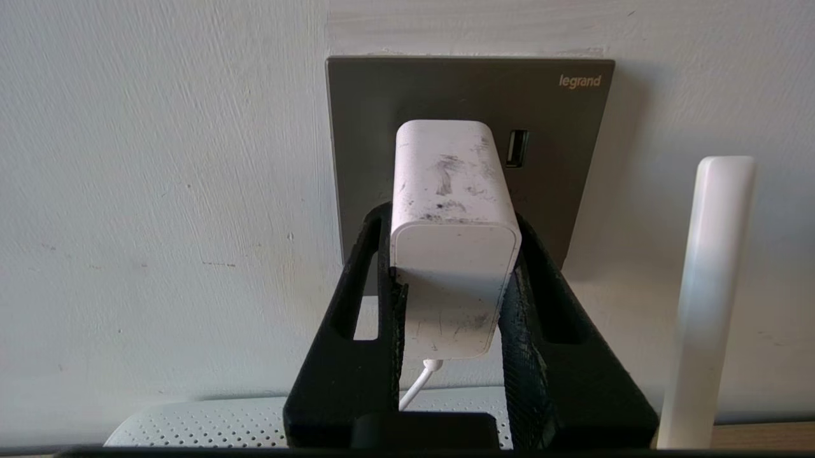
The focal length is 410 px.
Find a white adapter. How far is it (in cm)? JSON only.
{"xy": [454, 223], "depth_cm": 9.0}
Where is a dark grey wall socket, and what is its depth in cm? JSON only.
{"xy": [536, 97], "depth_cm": 12.5}
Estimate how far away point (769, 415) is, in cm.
23.7
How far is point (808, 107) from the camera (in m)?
0.14
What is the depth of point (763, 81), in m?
0.14
